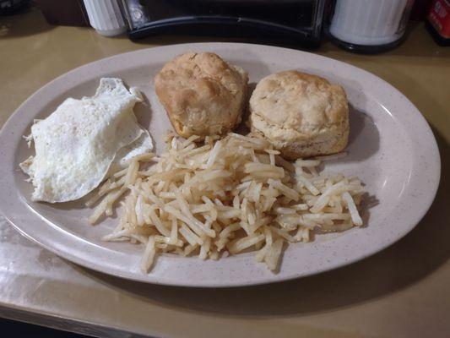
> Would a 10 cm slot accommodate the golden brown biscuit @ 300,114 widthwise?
yep
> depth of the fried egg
approximately 38.7 cm
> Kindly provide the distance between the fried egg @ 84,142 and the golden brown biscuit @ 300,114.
approximately 14.9 cm
